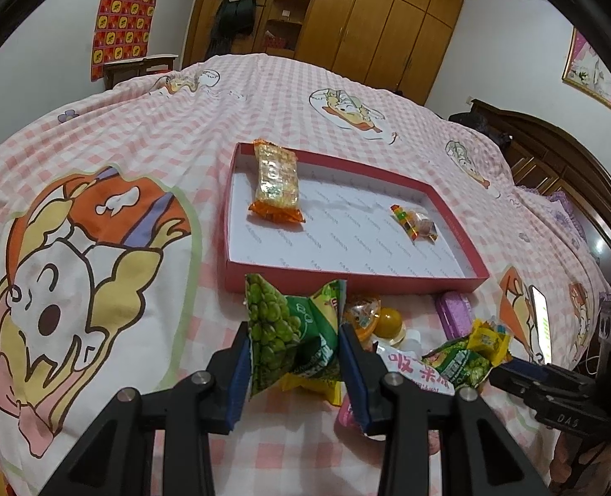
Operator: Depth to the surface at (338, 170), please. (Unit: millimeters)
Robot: ~305 millimeters
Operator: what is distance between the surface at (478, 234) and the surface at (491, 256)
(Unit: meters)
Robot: ~0.051 meters
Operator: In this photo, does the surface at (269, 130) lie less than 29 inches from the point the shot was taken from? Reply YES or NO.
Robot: YES
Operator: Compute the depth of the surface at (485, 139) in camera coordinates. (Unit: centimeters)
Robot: ~101.5 centimeters
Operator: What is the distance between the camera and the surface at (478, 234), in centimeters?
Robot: ~36.0 centimeters
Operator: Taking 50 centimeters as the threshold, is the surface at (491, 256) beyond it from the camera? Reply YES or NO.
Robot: NO
